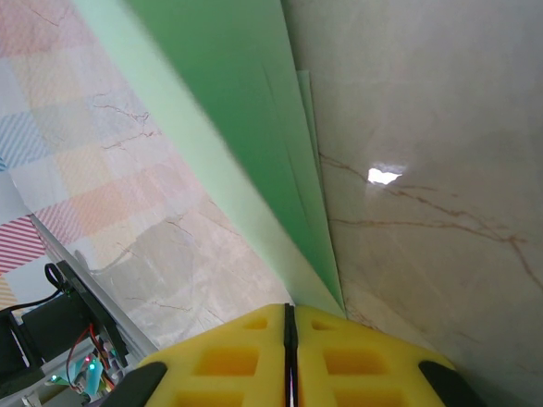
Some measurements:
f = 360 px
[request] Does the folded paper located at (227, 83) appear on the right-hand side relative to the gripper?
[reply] no
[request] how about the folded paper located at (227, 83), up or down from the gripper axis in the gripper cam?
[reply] up
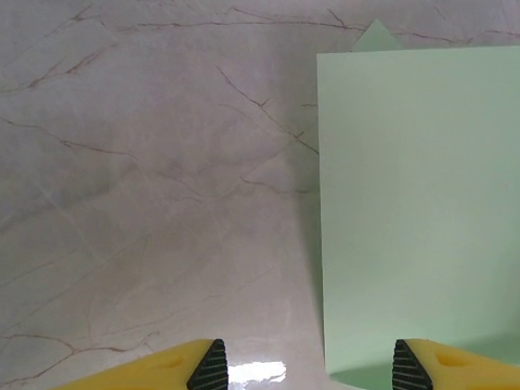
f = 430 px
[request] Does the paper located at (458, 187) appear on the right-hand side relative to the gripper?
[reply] yes
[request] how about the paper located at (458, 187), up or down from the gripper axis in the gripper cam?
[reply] up
